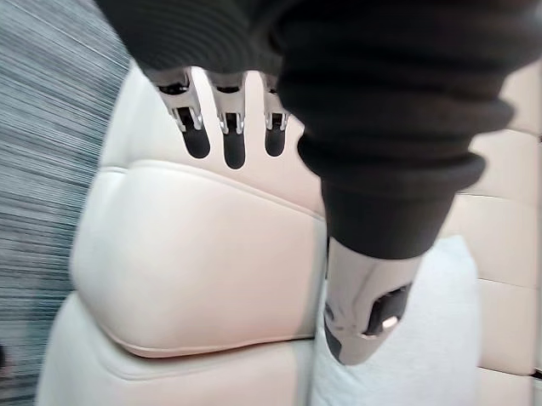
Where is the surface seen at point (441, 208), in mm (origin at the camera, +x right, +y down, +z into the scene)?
(42, 1, 63)

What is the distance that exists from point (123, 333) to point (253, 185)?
0.876 ft

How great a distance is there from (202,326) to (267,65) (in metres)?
0.366

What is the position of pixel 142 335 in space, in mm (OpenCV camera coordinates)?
(-157, 163, 318)

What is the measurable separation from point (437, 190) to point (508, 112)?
2.5 centimetres

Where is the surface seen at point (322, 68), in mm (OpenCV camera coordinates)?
(11, -28, 54)

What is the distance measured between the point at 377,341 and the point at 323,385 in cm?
43.7

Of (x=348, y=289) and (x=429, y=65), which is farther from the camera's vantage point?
(x=348, y=289)

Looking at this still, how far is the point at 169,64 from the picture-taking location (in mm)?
78

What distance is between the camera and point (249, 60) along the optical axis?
0.070 meters

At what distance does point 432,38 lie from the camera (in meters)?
0.045

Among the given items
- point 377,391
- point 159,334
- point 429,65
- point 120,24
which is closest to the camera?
point 429,65

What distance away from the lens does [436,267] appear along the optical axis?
0.504 metres

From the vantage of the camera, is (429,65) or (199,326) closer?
(429,65)

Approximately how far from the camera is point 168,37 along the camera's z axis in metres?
0.067

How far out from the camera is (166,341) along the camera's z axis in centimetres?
32.8

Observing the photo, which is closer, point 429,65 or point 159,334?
point 429,65

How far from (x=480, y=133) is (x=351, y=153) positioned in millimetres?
29

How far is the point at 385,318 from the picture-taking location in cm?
7.8

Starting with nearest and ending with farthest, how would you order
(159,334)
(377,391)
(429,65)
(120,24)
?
1. (429,65)
2. (120,24)
3. (159,334)
4. (377,391)

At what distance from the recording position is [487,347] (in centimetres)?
60.2

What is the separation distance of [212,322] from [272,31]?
1.255 feet

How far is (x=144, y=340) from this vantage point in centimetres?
31.8
